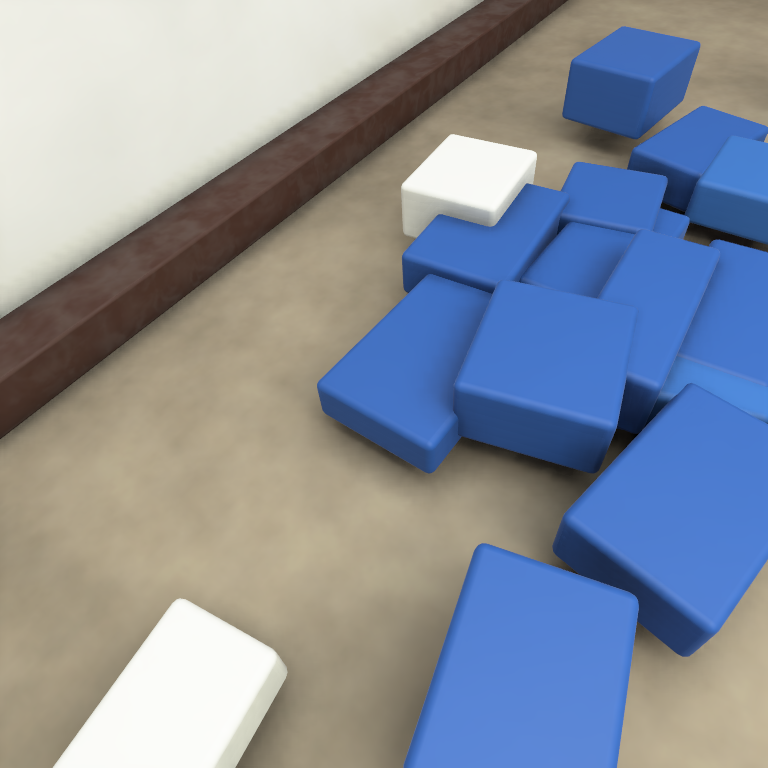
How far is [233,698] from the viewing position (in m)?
0.42

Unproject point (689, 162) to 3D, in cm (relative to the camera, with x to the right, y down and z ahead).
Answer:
(42.6, -30.9, 81.2)

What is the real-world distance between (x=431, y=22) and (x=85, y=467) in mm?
1116

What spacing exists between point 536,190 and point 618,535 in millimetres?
506

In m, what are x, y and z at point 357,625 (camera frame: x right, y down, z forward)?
(-0.024, 0.219, 0.530)

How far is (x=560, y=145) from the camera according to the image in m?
1.05

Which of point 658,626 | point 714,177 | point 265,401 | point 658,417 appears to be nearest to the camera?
point 658,626

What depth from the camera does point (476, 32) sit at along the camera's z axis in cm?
123.1

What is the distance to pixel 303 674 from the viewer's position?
0.51 m

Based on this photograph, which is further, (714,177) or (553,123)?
(553,123)

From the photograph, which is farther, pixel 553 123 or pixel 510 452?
pixel 553 123

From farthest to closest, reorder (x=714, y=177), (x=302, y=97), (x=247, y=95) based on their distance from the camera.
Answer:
(x=302, y=97)
(x=247, y=95)
(x=714, y=177)

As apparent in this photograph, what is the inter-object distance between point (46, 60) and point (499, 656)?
763 millimetres

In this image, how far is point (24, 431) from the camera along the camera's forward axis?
702mm

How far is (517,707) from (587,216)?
24.03 inches

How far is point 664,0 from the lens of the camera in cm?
146.7

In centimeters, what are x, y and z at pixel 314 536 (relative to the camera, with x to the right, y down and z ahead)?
(-7.0, 15.4, 58.9)

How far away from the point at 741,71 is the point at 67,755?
1.52 m

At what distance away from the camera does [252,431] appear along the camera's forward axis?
67.9 cm

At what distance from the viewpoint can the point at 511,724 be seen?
1.149 ft

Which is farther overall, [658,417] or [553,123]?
[553,123]

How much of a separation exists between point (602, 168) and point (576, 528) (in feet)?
1.91

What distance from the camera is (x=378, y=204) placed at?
0.96 m
